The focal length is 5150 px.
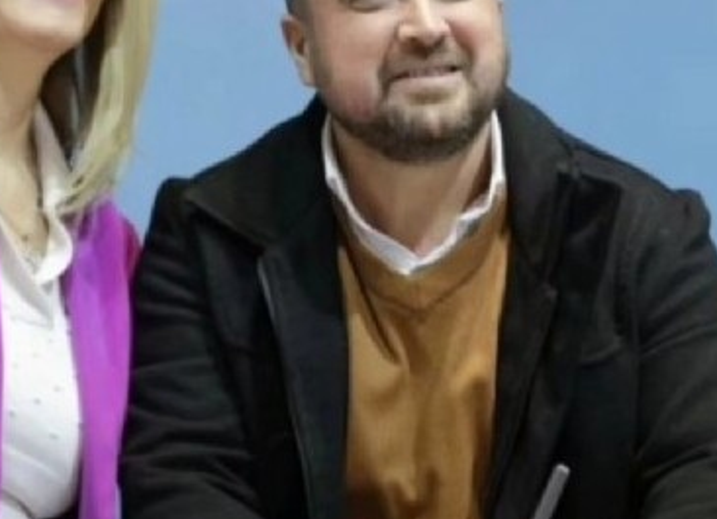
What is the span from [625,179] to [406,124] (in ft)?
0.87

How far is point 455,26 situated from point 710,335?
16.8 inches

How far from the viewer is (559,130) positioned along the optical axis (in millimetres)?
5642

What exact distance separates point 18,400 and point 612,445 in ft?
1.99

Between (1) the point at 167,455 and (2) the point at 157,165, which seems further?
(2) the point at 157,165

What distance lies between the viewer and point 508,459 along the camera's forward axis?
5.20 meters

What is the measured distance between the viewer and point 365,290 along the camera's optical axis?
5.42 meters

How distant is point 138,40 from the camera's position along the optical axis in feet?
18.7

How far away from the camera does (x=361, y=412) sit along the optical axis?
17.3ft

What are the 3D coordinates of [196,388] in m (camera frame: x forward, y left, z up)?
(5.32, 0.17, -0.13)

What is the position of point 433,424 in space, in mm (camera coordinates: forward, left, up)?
(5274, -77, -168)

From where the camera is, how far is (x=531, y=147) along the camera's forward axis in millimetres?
5508

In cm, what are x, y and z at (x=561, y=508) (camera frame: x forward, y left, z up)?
(526, -21, -25)

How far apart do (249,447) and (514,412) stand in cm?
28

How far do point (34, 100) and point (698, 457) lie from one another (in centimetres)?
94

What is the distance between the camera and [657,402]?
528cm

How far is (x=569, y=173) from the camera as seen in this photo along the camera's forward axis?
215 inches

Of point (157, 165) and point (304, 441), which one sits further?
point (157, 165)

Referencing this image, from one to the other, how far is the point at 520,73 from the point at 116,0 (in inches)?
47.8

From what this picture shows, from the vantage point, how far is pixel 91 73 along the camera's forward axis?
5748 mm
